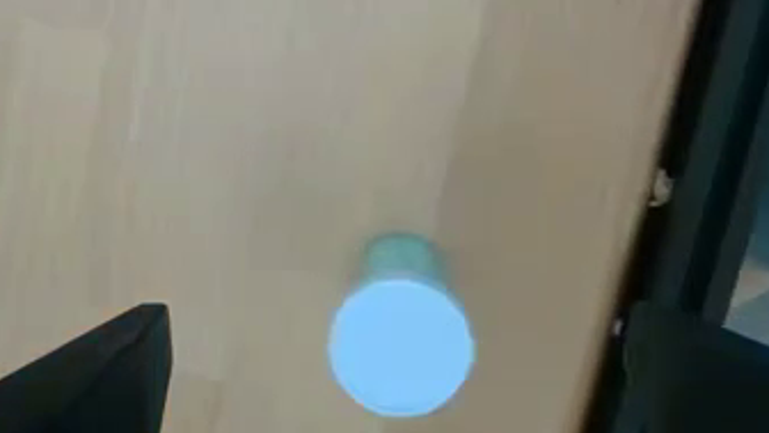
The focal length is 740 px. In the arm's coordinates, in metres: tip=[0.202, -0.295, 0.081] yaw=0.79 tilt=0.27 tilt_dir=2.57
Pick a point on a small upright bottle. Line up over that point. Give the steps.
Small upright bottle: pixel (403, 344)
Going straight down, the gripper lands at: (388, 306)
Offset right in the picture ≈ 0.003 m
Offset up in the picture ≈ -0.008 m
Picture right, in the arm's axes = (cos(yaw), sin(yaw)) = (cos(0.79), sin(0.79)) = (0.704, 0.710)
Picture up, in the arm's axes = (-sin(yaw), cos(yaw)) = (-0.710, 0.704)
Move = offset right · picture right + offset up · picture up = 0.003 · (0.704, 0.710) + (-0.008) · (-0.710, 0.704) = (0.008, -0.004) m
Goal = tip + move = (0.202, -0.295) + (0.008, -0.004) = (0.210, -0.299) m
Length of the move = √(0.008² + (-0.004)²) = 0.009 m
Already lined up (within 0.02 m)? 0.009 < 0.02, so yes
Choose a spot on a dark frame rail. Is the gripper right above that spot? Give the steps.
Dark frame rail: pixel (719, 138)
Going straight down, the gripper lands at: (388, 306)
Offset right in the picture ≈ 0.084 m
Offset up in the picture ≈ 0.031 m
Picture right, in the arm's axes = (cos(yaw), sin(yaw)) = (cos(0.79), sin(0.79)) = (0.704, 0.710)
Picture up, in the arm's axes = (-sin(yaw), cos(yaw)) = (-0.710, 0.704)
Move = offset right · picture right + offset up · picture up = 0.084 · (0.704, 0.710) + 0.031 · (-0.710, 0.704) = (0.037, 0.081) m
Goal = tip + move = (0.202, -0.295) + (0.037, 0.081) = (0.239, -0.214) m
Length of the move = √(0.037² + 0.081²) = 0.089 m
Lined up (within 0.02 m)? 0.089 ≥ 0.02, so no
